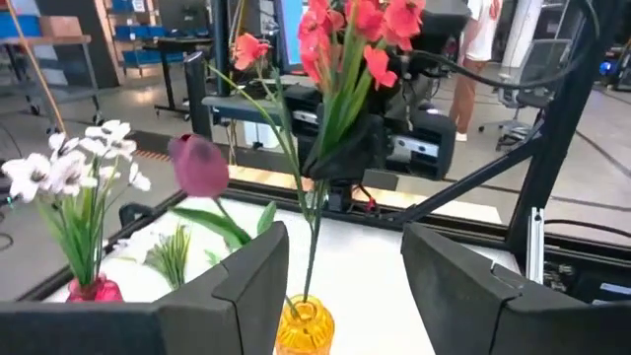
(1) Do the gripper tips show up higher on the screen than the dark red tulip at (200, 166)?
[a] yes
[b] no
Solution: [b] no
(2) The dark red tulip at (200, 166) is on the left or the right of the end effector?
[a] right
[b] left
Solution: [b] left
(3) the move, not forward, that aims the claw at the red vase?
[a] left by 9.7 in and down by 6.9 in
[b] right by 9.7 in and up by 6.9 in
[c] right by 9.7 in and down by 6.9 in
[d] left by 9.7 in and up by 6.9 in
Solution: [a] left by 9.7 in and down by 6.9 in
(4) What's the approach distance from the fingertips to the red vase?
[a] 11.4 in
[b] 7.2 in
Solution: [b] 7.2 in
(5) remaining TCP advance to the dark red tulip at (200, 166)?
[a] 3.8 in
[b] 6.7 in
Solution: [a] 3.8 in
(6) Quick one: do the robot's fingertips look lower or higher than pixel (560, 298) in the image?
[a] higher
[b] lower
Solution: [a] higher
